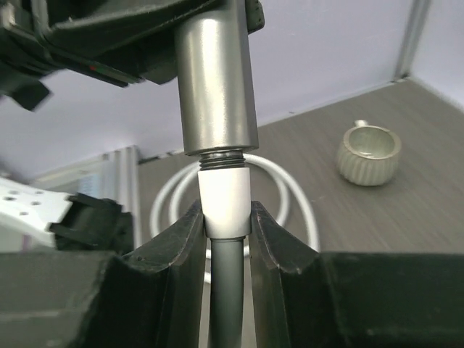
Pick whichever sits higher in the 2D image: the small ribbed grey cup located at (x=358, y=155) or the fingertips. the small ribbed grey cup located at (x=358, y=155)
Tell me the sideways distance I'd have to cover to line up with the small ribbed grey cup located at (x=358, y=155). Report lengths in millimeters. right by 203 mm
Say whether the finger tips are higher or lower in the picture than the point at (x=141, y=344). higher
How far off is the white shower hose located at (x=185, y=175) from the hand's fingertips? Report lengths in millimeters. 446 mm
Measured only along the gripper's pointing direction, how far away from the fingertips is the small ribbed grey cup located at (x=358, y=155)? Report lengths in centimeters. 23.3 cm
